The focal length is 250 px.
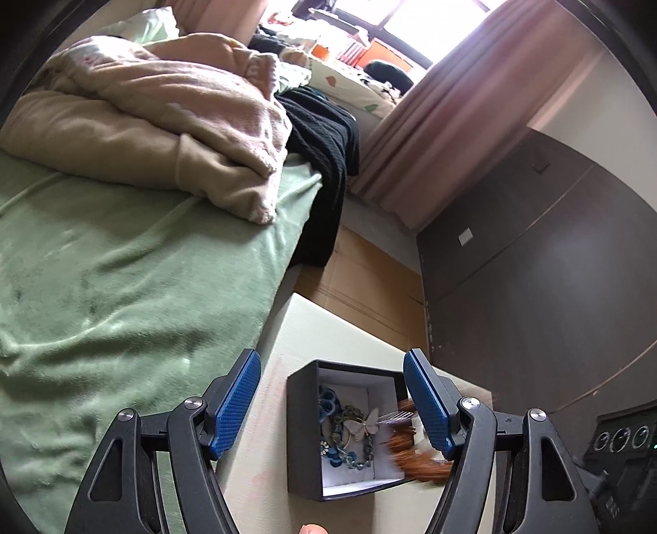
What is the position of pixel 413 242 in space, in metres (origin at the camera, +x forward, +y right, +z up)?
(1.627, 0.560, 0.288)

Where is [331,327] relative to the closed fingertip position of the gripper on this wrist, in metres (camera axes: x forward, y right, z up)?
(0.167, 0.002, -0.014)

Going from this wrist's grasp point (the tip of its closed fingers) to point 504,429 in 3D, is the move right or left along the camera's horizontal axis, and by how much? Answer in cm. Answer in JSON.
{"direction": "right", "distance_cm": 6.0}

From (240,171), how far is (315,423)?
0.965ft

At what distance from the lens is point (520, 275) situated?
31.00 inches

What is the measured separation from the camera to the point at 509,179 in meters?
1.023

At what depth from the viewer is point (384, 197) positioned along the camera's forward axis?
4.908ft

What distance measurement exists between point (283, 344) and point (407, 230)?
1625mm

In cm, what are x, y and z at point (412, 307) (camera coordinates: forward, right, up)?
(120.8, 40.8, -10.6)

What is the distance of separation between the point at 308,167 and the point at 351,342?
0.389 metres

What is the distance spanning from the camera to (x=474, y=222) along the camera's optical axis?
1195 mm

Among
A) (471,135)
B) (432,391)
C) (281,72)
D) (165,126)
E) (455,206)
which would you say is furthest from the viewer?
(455,206)

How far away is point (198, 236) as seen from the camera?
259 mm

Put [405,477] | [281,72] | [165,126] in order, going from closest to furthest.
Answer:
[405,477] < [165,126] < [281,72]

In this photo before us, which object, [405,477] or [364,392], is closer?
[405,477]

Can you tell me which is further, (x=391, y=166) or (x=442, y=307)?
(x=391, y=166)

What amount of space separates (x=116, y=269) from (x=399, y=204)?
1573 millimetres

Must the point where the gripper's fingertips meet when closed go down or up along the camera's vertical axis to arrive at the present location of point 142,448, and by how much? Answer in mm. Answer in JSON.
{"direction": "down", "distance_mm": 19}

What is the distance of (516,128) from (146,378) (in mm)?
1754

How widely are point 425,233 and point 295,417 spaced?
164.0cm

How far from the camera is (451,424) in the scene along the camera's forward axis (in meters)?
0.067

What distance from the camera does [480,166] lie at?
1.190 meters

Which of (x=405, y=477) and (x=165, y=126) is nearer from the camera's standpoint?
(x=405, y=477)

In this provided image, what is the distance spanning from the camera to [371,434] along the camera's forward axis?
0.232 m

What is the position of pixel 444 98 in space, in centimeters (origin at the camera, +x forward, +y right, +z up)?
(96.3, 60.4, 98.8)

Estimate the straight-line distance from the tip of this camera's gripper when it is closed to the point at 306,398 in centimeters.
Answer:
7.8

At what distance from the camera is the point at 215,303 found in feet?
0.750
